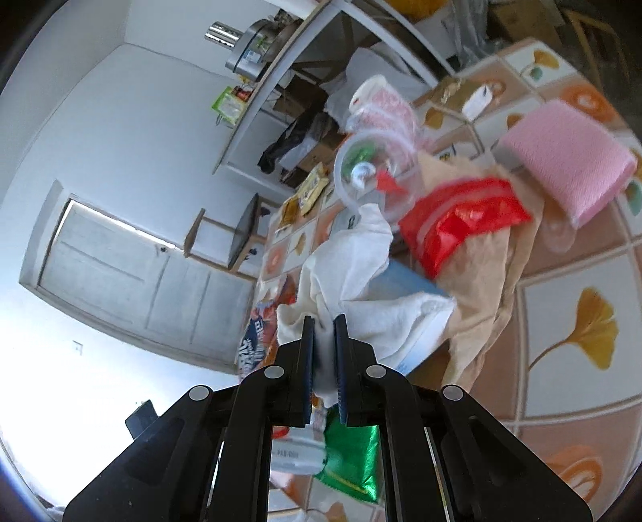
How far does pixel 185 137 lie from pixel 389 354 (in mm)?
2243

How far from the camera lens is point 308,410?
6.7cm

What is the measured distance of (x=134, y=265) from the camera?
1.491m

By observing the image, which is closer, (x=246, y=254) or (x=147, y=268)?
(x=246, y=254)

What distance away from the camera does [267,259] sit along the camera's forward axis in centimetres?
55.1

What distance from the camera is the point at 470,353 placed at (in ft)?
0.407

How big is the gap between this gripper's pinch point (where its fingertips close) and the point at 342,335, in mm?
29

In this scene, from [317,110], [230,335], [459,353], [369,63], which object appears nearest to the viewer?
[459,353]

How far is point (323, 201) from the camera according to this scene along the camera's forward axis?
0.432 meters

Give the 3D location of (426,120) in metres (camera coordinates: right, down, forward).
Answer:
(0.132, -0.189, 0.272)

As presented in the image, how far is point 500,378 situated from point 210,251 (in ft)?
5.820

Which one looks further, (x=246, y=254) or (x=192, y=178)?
(x=192, y=178)

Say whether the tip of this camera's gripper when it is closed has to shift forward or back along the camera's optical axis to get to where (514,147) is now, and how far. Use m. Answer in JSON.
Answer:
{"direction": "forward", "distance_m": 0.024}

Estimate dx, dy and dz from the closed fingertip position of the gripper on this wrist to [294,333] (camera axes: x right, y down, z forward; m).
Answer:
(-0.019, 0.002, 0.002)

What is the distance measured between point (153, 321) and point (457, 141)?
2.081m

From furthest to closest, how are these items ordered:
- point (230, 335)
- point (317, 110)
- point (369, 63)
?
point (230, 335)
point (317, 110)
point (369, 63)

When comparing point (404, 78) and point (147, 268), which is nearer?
point (404, 78)

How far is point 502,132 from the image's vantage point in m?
0.168

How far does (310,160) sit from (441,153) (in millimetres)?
1223

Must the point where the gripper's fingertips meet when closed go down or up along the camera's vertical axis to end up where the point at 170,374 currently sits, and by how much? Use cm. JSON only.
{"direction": "down", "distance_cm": 78.1}

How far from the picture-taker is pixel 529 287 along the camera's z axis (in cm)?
12.0

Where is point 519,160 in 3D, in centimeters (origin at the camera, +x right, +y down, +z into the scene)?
(16.1, -8.6, 14.8)

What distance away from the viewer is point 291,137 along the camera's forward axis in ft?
3.997

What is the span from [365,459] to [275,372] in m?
0.128

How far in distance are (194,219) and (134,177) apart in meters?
0.644

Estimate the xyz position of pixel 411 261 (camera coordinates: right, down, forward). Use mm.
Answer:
(74, -1, 209)

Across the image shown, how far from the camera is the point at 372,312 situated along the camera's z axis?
0.126 m
